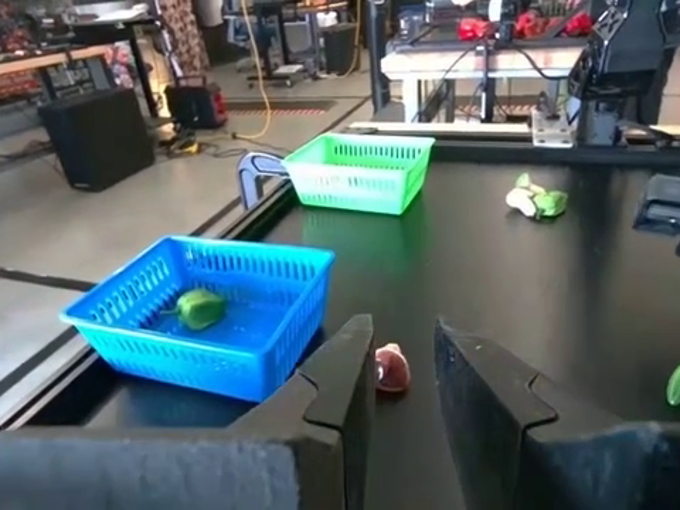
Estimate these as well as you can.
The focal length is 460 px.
the black case located at 102,139 width, estimated ... 0.62m
the black case located at 102,139 depth (from camera) ... 3.16m
